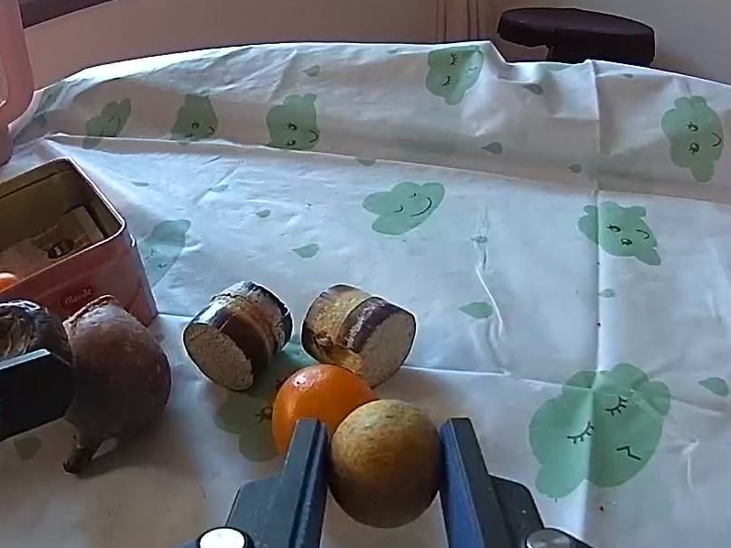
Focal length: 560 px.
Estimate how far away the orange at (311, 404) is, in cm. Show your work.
Actual size ~ 3.2 cm
Endpoints: (273, 436), (351, 372)
Size in the image = sqrt((351 - 273)**2 + (436 - 372)**2) = 101 px
Distance from the camera = focal length * actual size / size in the image = 560 * 3.2 / 101 = 17.7 cm
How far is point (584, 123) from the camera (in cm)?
34.2
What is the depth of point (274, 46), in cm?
44.5
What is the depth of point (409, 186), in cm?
34.8
